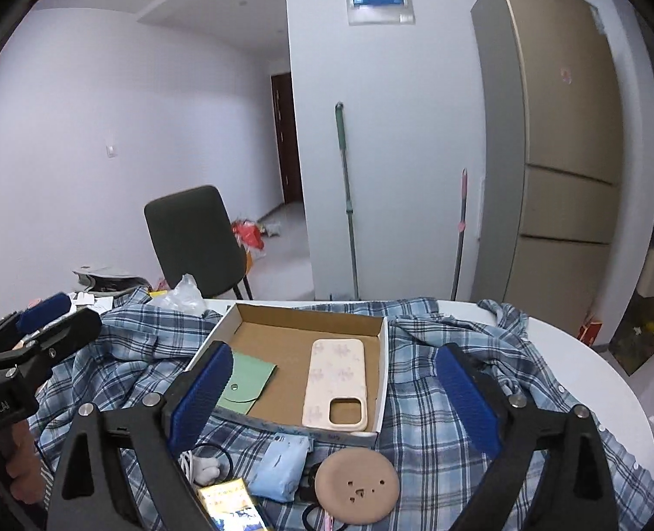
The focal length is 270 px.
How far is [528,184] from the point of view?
0.662 meters

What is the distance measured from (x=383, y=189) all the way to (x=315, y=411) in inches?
46.27

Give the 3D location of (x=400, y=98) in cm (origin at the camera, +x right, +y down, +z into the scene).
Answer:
(34.4, -79.3, 104.2)

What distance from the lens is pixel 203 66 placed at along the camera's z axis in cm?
190.3

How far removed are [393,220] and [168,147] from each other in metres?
1.874

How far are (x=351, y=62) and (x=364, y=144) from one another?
0.437 metres

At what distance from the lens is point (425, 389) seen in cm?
28.6

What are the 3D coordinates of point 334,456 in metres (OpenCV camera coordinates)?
(0.006, 0.171, 0.193)

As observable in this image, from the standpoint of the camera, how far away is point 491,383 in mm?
72

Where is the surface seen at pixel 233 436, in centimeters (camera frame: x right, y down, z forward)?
(-10.9, 19.6, 24.7)

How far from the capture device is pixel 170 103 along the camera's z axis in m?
1.657

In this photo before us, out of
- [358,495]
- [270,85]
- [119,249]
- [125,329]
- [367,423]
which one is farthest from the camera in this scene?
[270,85]

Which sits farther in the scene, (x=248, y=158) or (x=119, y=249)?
(x=248, y=158)

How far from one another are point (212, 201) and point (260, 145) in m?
2.725

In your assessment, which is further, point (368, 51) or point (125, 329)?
point (368, 51)

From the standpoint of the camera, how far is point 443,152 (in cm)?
111.1

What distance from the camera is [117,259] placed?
1.400 m

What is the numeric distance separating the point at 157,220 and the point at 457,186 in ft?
4.519

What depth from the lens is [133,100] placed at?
1280 mm

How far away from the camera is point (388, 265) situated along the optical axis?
1.445 m

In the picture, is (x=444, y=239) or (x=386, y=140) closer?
(x=386, y=140)

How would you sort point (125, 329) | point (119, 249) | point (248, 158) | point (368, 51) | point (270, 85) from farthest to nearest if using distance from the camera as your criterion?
point (270, 85) > point (248, 158) > point (119, 249) > point (368, 51) > point (125, 329)

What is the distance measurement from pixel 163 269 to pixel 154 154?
4.024 ft
